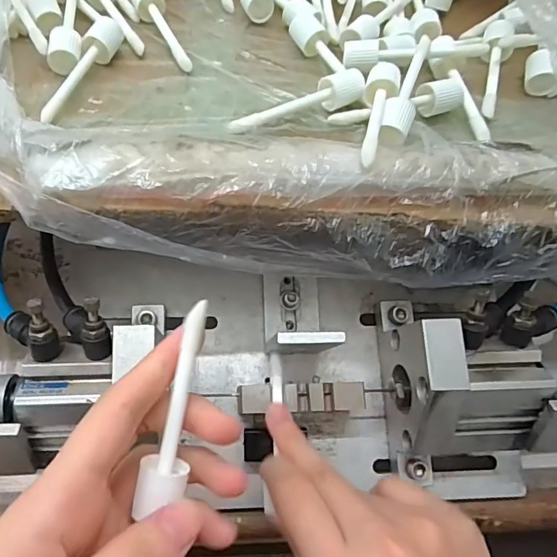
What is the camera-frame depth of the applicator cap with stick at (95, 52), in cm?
27.3
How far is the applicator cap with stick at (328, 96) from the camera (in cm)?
26.0
